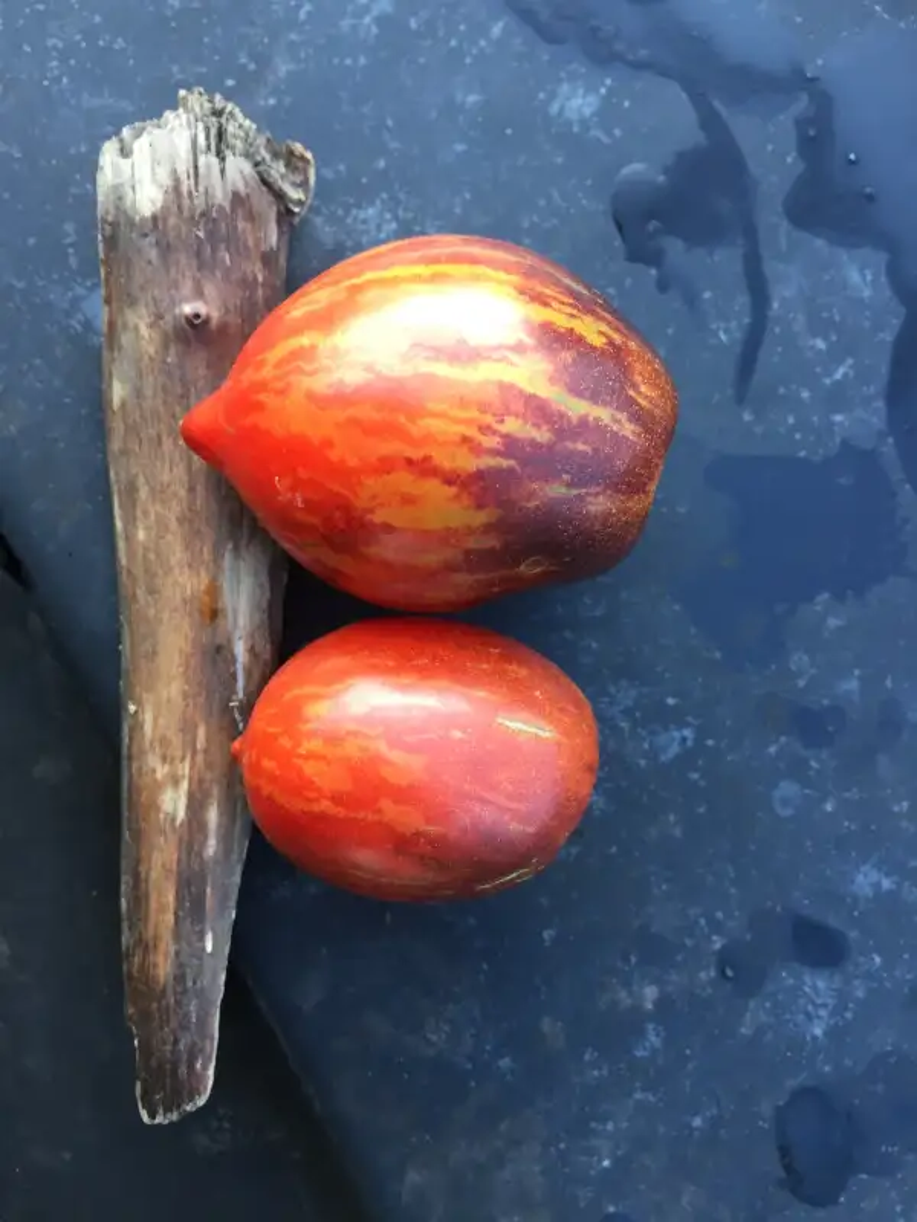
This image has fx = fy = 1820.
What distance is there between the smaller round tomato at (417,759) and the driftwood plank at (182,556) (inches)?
1.9 inches
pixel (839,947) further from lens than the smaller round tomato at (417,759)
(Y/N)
Y
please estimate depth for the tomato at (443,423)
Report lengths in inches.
9.3 inches
